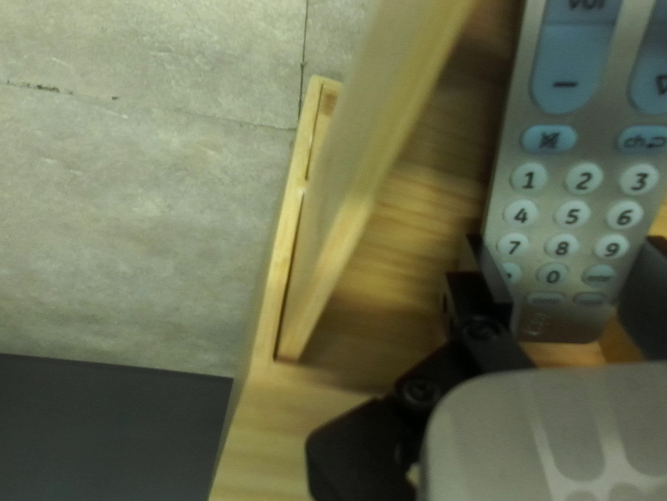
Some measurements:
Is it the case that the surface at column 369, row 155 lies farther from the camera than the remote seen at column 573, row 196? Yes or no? no
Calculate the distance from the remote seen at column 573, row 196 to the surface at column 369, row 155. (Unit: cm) 7.3cm
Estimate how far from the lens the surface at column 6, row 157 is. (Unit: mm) 299mm
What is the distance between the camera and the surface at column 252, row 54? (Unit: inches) 9.3in
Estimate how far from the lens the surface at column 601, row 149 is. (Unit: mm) 124mm
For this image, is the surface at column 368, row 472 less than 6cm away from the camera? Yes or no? no
